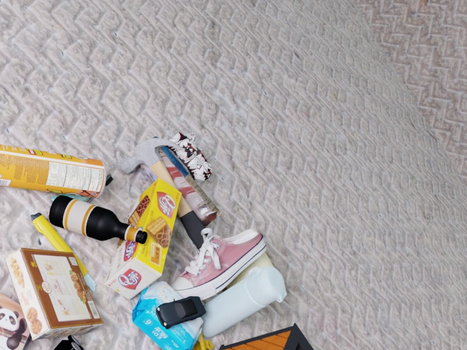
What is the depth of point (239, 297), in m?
1.11
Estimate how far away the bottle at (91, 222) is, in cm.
107.4
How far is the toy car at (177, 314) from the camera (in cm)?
107.6
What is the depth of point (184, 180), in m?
1.29
